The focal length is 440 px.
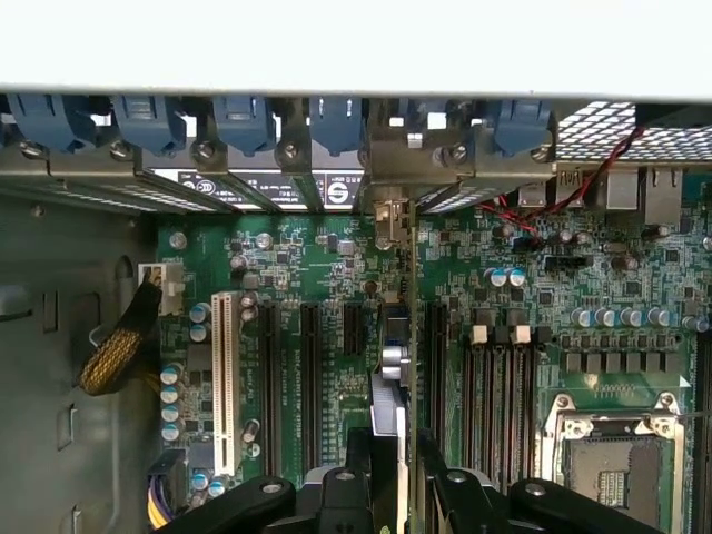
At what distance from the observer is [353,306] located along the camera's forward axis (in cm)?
21.2

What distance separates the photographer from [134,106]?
8.8 centimetres

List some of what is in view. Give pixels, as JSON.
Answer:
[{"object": "gpu", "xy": [392, 368]}]

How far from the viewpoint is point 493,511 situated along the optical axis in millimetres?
81

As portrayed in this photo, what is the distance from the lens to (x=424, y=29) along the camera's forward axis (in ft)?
0.210

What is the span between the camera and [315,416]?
21.8 cm

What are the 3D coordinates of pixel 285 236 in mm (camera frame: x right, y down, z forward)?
(-34, -18, 216)

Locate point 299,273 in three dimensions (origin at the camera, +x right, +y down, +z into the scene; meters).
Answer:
(-0.027, 0.000, 0.216)

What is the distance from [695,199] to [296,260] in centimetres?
20.6

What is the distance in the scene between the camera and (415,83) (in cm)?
6.5

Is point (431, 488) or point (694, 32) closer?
point (694, 32)

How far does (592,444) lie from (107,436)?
0.755ft

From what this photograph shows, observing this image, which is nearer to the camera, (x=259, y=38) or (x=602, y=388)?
(x=259, y=38)

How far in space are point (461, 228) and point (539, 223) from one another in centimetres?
3.9

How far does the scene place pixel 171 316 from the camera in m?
0.214

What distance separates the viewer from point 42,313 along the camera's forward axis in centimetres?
14.2

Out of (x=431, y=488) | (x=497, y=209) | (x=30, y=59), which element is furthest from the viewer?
(x=497, y=209)

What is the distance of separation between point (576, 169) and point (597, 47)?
14.6 cm
